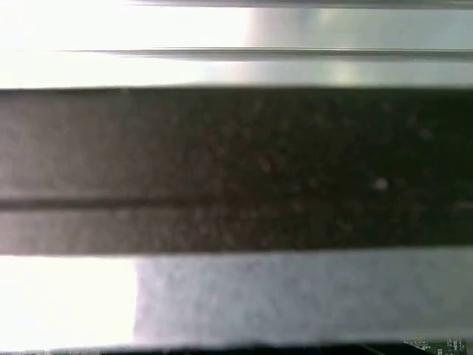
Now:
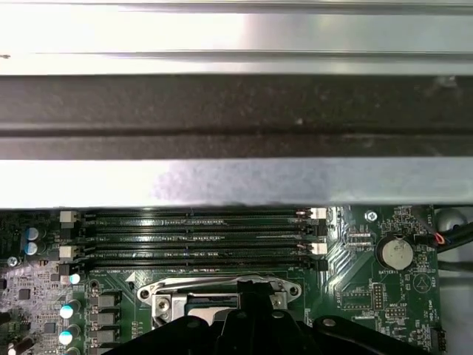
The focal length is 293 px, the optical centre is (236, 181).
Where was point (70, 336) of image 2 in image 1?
out of view
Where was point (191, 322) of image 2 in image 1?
out of view
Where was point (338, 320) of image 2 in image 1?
out of view
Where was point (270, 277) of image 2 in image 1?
hidden
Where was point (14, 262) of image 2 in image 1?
out of view
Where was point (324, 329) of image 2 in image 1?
on the gripper
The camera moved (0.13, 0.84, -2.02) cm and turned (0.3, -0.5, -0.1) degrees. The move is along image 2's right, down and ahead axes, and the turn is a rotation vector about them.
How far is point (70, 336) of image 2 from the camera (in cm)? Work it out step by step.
Same point in image 1: out of view, so can't triangulate
Depth ≈ 17.1 cm
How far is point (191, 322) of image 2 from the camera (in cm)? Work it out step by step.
Same point in image 1: out of view, so can't triangulate
Depth ≈ 10.7 cm
